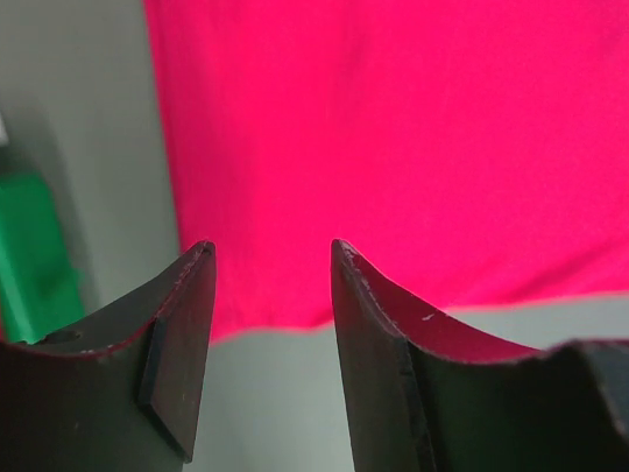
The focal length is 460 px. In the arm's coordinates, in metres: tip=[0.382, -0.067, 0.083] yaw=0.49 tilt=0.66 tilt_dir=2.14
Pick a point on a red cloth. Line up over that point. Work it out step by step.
Red cloth: at (400, 85)
Going straight down, the gripper lands at: (280, 208)
Error right in the picture ≈ 0.051 m
Error up in the picture ≈ 0.055 m
Picture right, in the arm's axes = (cos(yaw), sin(yaw)) = (cos(0.49), sin(0.49)) = (0.882, 0.471)
Picture up, in the arm's axes = (-sin(yaw), cos(yaw)) = (-0.471, 0.882)
Move = error right · picture right + error up · picture up = 0.051 · (0.882, 0.471) + 0.055 · (-0.471, 0.882) = (0.019, 0.073) m
New position = tip + move = (0.382, -0.067) + (0.019, 0.073) = (0.401, 0.006) m
Length of the move = √(0.019² + 0.073²) = 0.075 m
Already lined up (within 0.02 m)? 0.075 ≥ 0.02, so no
